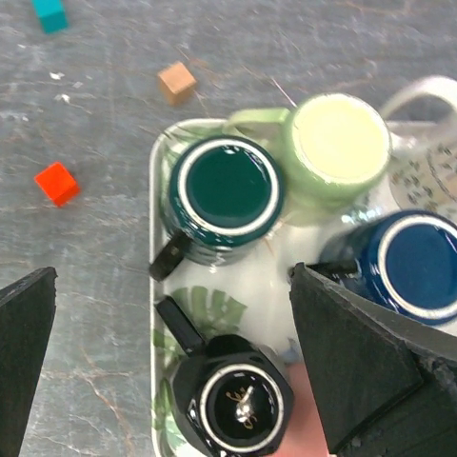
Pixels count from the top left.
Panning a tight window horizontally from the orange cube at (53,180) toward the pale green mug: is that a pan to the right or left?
right
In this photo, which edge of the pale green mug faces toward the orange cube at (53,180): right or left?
left
